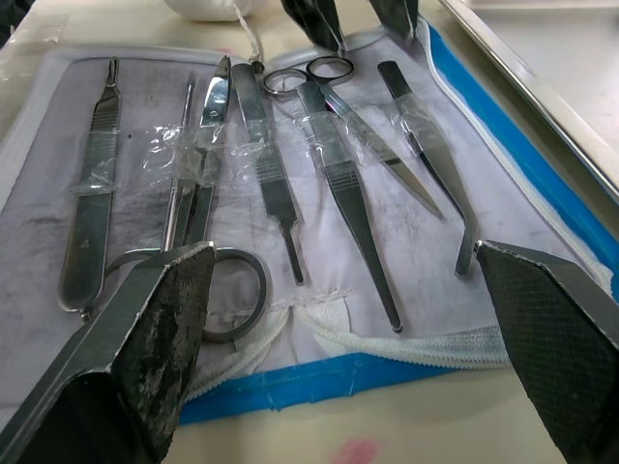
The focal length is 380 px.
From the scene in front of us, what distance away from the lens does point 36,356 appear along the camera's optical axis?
8.5 cm

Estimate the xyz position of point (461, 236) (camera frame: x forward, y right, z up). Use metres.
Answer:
(0.109, 0.044, -0.002)

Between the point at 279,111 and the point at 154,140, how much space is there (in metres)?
0.048

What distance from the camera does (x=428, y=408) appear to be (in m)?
0.080

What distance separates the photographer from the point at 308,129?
0.466 feet

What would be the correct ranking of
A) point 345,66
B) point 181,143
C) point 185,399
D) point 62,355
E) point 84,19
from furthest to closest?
point 84,19, point 345,66, point 181,143, point 185,399, point 62,355

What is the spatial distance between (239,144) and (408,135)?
0.201 feet

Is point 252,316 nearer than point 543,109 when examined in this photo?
Yes

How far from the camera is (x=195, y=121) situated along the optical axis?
0.476ft

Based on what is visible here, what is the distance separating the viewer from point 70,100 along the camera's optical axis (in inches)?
6.16

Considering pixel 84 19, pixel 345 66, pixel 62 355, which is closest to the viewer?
pixel 62 355

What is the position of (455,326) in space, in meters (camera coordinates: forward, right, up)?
(0.090, 0.034, -0.023)

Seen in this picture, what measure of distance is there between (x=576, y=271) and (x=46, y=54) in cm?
23.7

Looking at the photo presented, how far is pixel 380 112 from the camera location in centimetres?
15.0

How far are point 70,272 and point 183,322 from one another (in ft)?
0.145

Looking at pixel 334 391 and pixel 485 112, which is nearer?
pixel 334 391

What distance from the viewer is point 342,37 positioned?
0.186 m

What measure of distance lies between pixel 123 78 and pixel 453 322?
0.166 meters

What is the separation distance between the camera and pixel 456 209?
0.115m

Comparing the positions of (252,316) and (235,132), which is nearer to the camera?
(252,316)

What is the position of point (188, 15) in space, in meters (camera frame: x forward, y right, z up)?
(0.217, -0.070, 0.123)

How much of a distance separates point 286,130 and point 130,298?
0.095 meters

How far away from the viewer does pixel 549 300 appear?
0.227 feet
